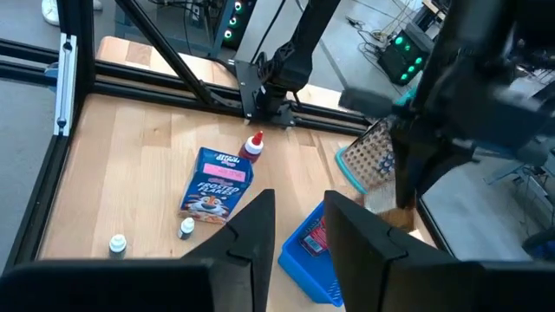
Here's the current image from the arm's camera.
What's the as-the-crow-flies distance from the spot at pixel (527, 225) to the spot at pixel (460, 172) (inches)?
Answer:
29.1 in
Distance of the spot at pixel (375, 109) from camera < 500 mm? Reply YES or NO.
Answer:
YES
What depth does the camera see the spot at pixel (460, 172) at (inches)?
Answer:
109.3 in
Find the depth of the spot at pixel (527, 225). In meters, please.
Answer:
2.622 m
